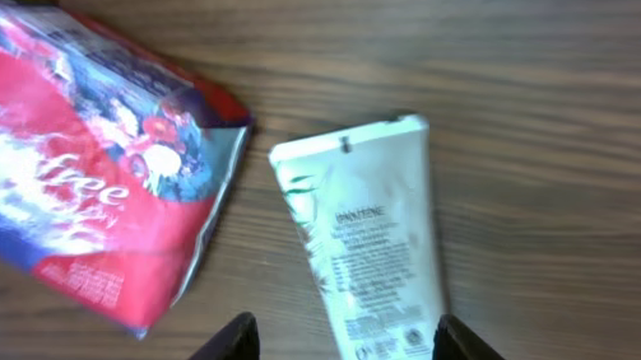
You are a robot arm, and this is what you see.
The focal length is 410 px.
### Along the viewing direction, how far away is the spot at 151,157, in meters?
0.17 m or so.

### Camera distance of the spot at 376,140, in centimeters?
About 18 cm.

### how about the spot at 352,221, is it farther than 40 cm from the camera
no

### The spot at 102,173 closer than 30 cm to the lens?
yes

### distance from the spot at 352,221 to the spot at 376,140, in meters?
Just about 0.04 m.

